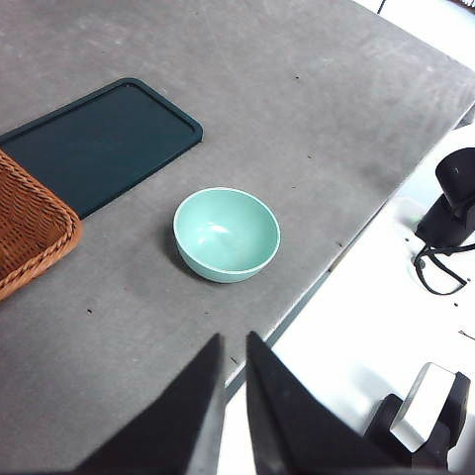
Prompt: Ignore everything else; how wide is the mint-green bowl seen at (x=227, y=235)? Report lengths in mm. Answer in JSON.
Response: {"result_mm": 123}

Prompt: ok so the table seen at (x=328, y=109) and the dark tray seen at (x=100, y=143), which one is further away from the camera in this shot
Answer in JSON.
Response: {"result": "table"}

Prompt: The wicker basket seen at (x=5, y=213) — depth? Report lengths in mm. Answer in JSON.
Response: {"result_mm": 499}

